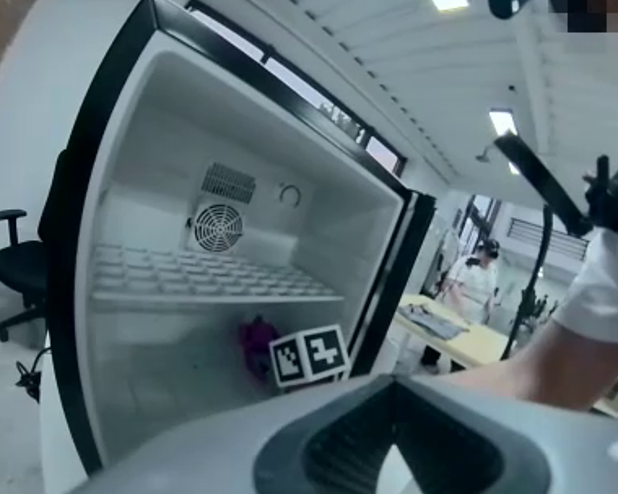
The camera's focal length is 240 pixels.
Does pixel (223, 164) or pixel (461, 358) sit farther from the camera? Pixel (461, 358)
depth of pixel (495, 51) 43.2 inches
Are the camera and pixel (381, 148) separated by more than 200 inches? No
